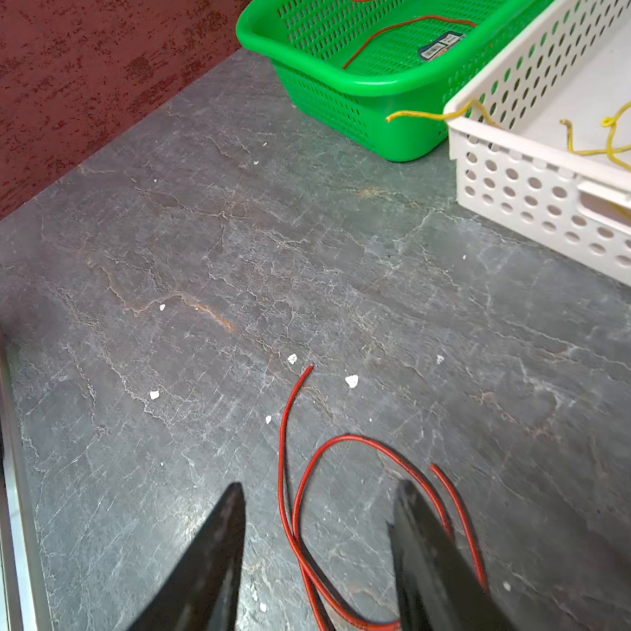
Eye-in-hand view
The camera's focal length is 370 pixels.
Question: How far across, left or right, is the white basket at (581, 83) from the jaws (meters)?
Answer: right 0.236 meters

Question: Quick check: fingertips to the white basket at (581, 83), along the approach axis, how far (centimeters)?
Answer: 30.9 centimeters

